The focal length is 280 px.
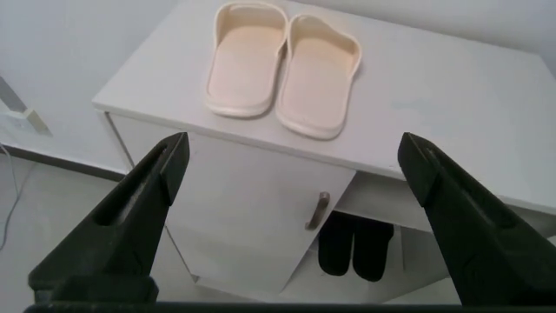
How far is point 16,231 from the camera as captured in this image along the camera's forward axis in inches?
31.75

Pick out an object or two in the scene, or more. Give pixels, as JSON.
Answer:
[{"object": "handle", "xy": [321, 209]}]

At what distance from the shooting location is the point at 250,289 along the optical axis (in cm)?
67.8

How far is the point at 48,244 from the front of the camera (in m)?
0.794

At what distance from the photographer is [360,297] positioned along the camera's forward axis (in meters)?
0.666

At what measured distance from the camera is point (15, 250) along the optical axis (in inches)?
30.73
